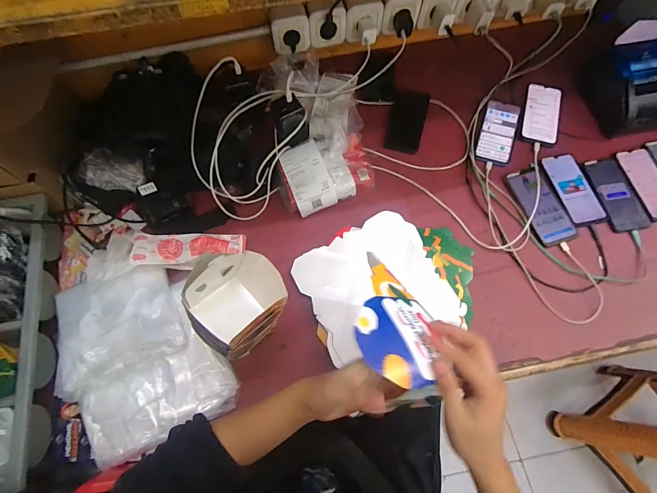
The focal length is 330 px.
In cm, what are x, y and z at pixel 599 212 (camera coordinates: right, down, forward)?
(55.2, -6.9, 71.8)

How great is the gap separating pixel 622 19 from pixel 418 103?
21.79 inches

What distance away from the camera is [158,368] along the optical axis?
56.6 centimetres

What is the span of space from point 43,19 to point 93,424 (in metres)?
0.58

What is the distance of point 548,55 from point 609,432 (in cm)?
118.9

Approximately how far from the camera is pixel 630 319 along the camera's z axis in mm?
643

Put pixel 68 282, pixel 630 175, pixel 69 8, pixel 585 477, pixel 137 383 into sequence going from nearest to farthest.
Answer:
1. pixel 69 8
2. pixel 137 383
3. pixel 68 282
4. pixel 630 175
5. pixel 585 477

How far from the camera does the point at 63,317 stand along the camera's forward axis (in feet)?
1.89

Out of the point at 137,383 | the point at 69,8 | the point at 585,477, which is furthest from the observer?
the point at 585,477

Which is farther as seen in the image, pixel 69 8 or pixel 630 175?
pixel 630 175

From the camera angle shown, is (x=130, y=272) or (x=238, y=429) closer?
(x=238, y=429)

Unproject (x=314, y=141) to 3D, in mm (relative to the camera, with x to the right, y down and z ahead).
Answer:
(-30, -214, 686)

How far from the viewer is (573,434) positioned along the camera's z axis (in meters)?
1.25

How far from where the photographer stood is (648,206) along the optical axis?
0.72m

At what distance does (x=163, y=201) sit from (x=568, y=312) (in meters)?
0.79

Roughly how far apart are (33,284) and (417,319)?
0.63 meters

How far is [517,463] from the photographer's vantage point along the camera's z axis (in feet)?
4.31

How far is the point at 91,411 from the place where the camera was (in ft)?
1.76

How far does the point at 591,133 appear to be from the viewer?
0.79m

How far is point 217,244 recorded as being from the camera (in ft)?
2.05

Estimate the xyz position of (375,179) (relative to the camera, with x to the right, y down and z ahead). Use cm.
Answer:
(9.9, -14.2, 71.8)

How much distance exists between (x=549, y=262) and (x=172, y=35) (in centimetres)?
92.4

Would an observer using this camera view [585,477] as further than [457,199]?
Yes
